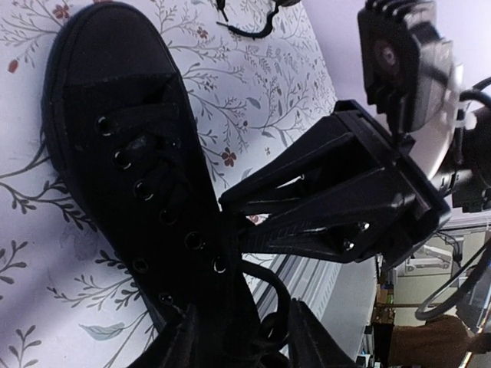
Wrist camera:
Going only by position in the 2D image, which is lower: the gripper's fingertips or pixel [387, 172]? the gripper's fingertips
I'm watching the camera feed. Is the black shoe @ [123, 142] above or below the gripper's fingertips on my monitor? above
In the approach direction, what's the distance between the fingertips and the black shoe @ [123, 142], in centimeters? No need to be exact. roughly 4 centimeters
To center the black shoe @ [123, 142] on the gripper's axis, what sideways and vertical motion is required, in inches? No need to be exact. left 2 inches, then up 2 inches
